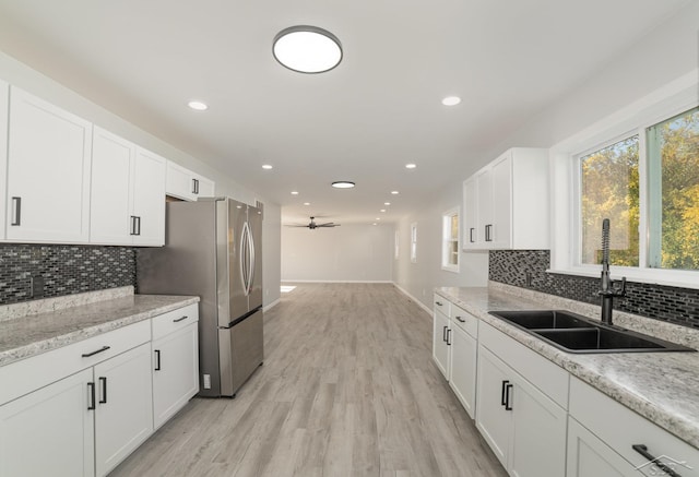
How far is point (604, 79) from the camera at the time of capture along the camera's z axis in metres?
1.95

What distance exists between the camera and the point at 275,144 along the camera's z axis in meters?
3.38

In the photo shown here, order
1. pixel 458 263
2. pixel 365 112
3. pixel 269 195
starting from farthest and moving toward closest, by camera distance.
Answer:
pixel 269 195, pixel 458 263, pixel 365 112

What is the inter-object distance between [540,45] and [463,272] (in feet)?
11.1

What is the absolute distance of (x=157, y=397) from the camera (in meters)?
2.20

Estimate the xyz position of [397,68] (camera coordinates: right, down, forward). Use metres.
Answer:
(0.30, -1.08, 1.96)

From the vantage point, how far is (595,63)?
1.90 meters

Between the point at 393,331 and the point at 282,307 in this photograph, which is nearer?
the point at 393,331

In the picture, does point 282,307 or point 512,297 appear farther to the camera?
point 282,307

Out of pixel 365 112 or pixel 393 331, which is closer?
pixel 365 112

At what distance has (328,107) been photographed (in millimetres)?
2494

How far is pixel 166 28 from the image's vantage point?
5.29 feet

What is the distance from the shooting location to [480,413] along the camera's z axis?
214 cm

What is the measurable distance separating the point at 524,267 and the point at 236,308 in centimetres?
272

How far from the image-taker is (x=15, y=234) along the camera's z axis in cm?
157

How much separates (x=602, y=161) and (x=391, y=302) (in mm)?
6394

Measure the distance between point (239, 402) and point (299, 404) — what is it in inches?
21.4

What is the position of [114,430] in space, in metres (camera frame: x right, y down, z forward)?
(-1.35, 1.11, 1.78)

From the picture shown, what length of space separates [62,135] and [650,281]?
3334 mm

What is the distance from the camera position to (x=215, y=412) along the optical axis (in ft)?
8.52

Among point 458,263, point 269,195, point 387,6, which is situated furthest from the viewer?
point 269,195

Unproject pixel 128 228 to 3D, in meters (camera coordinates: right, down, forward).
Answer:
(-1.68, -0.07, 2.36)

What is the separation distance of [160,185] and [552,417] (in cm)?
314
